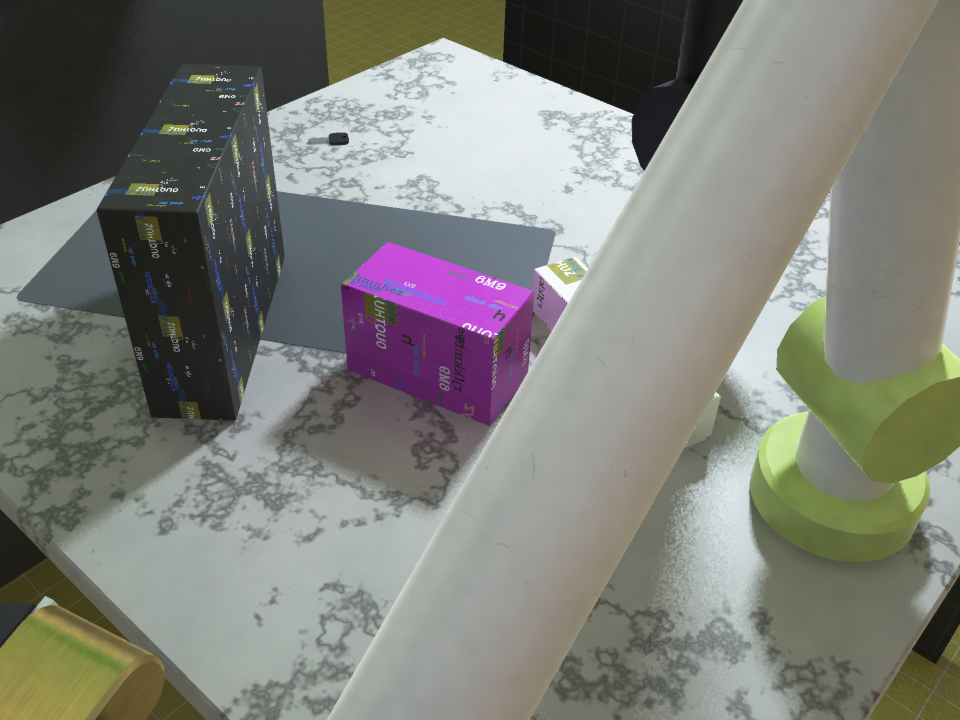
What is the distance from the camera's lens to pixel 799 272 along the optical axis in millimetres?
842

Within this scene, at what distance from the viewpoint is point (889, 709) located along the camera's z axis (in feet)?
4.14

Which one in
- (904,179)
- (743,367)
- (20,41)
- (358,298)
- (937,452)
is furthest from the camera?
(20,41)

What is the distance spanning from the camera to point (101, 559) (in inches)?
23.53

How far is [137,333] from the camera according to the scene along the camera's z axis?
0.64 meters

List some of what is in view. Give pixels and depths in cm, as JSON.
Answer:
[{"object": "box", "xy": [197, 240], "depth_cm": 59.0}]

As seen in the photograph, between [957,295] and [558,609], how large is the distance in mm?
635

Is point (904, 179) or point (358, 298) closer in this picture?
point (904, 179)

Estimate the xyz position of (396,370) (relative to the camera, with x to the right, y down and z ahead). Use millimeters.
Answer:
(-59, 7, 704)

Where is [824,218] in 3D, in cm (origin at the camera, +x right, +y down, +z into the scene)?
(31.5, -12.9, 90.8)

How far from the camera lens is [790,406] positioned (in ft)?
2.35

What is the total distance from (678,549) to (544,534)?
12.42 inches

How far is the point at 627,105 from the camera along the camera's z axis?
1.21m

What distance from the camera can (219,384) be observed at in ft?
2.18

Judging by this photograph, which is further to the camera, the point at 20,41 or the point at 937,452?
the point at 20,41

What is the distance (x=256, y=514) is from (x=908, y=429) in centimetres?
38.9

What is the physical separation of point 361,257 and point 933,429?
0.47 m

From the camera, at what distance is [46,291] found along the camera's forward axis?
79.3 cm
